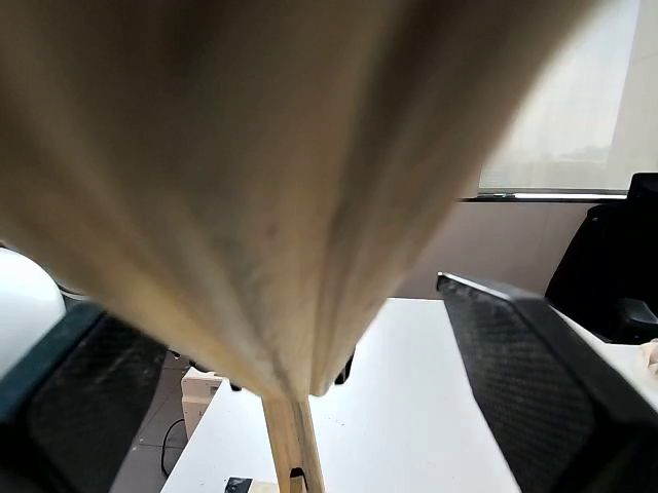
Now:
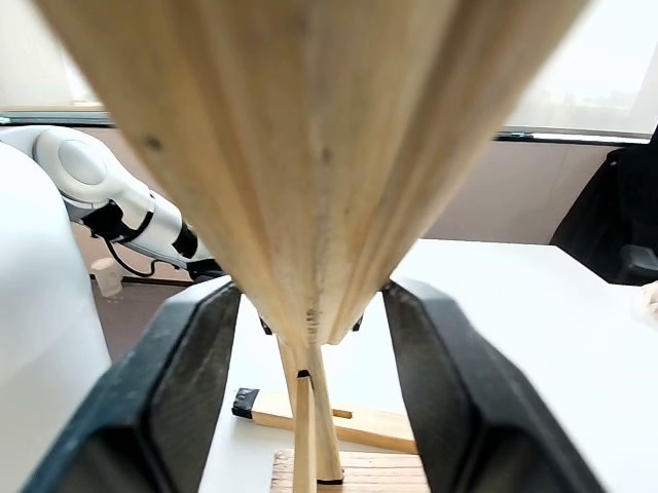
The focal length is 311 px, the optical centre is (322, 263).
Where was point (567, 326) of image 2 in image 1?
hidden
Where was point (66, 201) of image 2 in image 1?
[63, 294]
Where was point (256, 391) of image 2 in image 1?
[248, 481]
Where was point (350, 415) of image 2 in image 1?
out of view
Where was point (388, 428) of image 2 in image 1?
out of view
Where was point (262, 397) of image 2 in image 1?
[255, 489]
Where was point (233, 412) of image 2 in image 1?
out of view
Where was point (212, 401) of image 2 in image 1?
on the gripper
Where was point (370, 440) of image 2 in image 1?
out of view
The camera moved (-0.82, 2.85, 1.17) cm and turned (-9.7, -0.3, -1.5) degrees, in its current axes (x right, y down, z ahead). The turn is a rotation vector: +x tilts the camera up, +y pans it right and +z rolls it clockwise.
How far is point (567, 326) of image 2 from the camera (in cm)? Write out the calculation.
Match in image 1: hidden, so can't triangulate
Estimated depth ≈ 53.2 cm
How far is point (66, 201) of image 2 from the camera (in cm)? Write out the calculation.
Match in image 1: (63, 294)
Lens distortion: small
Corrected for the turn = (63, 294) rotated by (9.7, 0.3, 1.5) degrees = (66, 234)
Shift in y = 234 - 201 = 33 px
Pixels from centre = 234 - 263 = -29 px
Depth = (focal length × move down - pixels from centre × move ahead) / shift = (311 × 2.85 - (-29) × 1.17) / 33 = (886.35 - (-33.93)) / 33 = 920.28 / 33 = 27.9 cm
